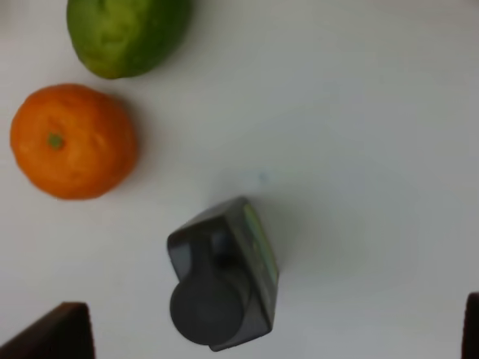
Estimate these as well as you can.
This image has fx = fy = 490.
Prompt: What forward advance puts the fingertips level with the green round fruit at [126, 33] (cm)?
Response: About 18.4 centimeters

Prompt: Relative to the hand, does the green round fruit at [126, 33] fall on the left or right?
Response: Left

